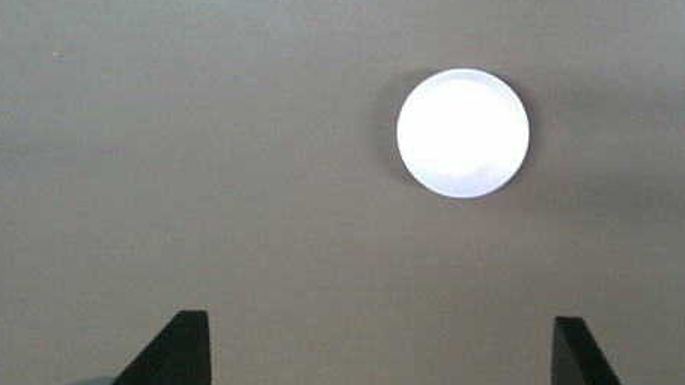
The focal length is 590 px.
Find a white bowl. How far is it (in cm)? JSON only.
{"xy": [462, 133], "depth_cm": 57.1}
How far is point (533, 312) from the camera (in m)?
0.598
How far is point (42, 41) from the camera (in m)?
0.577
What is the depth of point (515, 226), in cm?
58.7
